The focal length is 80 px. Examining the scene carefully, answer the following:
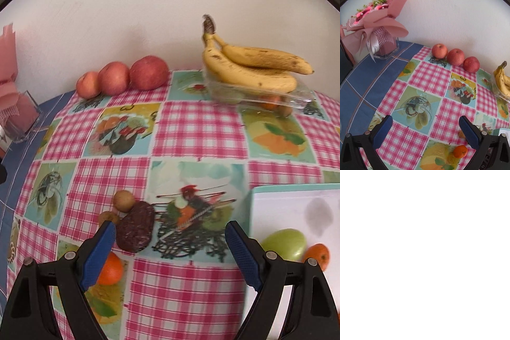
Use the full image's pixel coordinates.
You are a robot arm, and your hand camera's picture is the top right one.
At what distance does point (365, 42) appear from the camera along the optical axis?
174 millimetres

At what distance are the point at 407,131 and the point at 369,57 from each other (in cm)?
39.6

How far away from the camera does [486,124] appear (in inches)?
7.54

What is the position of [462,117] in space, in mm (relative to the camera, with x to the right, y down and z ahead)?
(52, 43, 94)

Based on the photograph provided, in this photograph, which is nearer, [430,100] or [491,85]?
[430,100]

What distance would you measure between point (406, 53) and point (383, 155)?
1.328ft

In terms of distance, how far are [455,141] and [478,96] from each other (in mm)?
179

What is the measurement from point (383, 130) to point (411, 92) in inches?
6.76

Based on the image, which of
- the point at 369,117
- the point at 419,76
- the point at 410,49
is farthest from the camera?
the point at 410,49

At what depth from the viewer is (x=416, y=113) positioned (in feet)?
0.686

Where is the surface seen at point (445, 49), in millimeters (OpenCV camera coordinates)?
(87, -151, 308)

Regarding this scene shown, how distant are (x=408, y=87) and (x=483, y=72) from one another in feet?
1.229

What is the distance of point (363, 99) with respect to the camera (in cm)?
21.4

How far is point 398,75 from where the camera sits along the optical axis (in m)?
0.274

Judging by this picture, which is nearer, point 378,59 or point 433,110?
point 433,110

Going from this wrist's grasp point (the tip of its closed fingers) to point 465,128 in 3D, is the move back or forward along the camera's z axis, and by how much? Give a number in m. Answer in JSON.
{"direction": "back", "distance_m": 0.047}

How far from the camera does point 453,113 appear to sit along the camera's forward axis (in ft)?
0.703

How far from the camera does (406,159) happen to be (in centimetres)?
13.4

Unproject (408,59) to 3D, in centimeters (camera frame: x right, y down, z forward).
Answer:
(-7.1, -10.7, 32.5)

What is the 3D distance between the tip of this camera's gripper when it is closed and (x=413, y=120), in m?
0.090

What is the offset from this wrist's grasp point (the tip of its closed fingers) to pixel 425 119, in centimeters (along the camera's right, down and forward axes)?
(0.0, 4.5, 7.4)

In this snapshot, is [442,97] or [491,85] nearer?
[442,97]

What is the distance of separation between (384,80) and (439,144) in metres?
0.266

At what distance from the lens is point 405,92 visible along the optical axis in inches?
9.49

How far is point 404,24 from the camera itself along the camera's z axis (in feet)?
1.116

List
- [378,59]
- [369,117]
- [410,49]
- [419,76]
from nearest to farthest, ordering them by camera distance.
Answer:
[369,117] → [419,76] → [378,59] → [410,49]

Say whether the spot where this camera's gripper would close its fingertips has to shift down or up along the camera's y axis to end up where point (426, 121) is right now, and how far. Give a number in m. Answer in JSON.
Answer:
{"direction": "down", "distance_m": 0.050}
